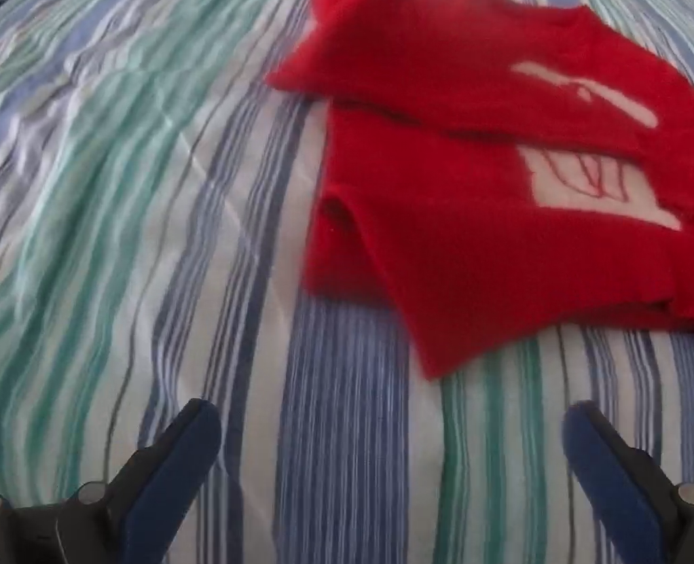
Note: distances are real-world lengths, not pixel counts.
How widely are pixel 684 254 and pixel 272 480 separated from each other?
234 millimetres

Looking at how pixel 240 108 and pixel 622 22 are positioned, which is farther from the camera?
pixel 622 22

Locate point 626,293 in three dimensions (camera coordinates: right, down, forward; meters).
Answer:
(0.136, 0.005, 0.173)

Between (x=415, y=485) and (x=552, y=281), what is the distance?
106 mm

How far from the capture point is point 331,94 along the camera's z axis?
221mm

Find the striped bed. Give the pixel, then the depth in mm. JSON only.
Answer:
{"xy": [89, 189], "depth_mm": 196}

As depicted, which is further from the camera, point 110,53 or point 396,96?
point 110,53

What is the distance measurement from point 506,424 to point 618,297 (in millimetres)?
86

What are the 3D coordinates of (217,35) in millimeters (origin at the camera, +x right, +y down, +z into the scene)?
(-102, -185, 268)

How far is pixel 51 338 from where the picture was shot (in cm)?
15.8

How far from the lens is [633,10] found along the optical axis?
0.37 metres

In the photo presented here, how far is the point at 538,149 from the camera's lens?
226 millimetres

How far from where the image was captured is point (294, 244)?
18.8 centimetres

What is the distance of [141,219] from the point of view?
0.618ft

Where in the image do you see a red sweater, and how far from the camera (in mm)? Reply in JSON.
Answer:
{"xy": [497, 216], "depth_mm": 180}

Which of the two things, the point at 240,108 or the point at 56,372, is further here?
the point at 240,108

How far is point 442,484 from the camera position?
5.63 inches

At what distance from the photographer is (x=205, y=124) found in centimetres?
22.1

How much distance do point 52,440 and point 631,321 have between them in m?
0.28
